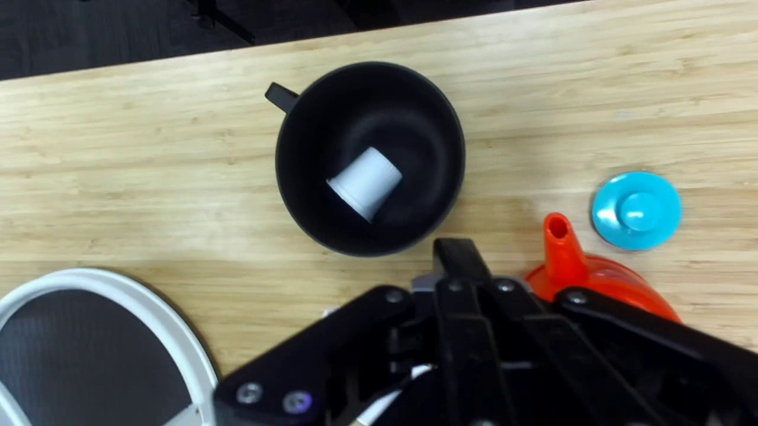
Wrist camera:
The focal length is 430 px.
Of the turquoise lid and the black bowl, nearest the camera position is the turquoise lid.
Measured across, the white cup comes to 4.7 cm.
